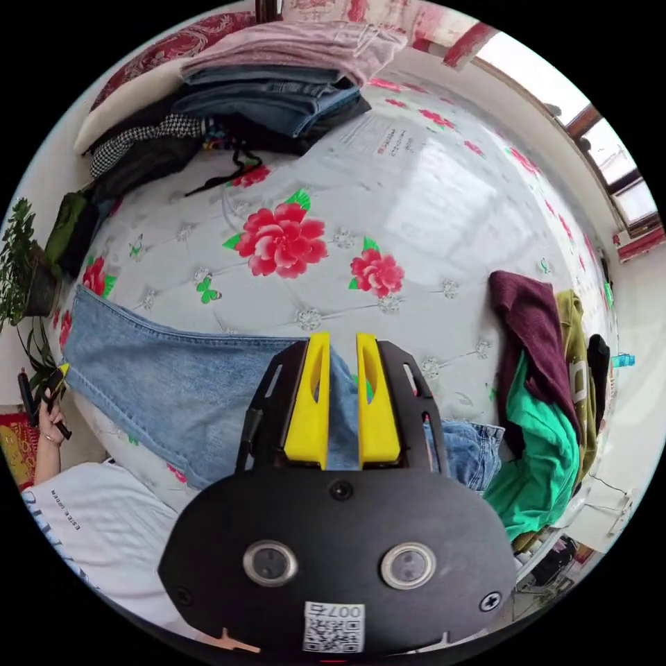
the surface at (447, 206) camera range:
40.8 centimetres.
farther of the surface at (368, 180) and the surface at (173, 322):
The surface at (368, 180).
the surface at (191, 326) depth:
34.0 centimetres.
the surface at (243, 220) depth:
36.6 centimetres.
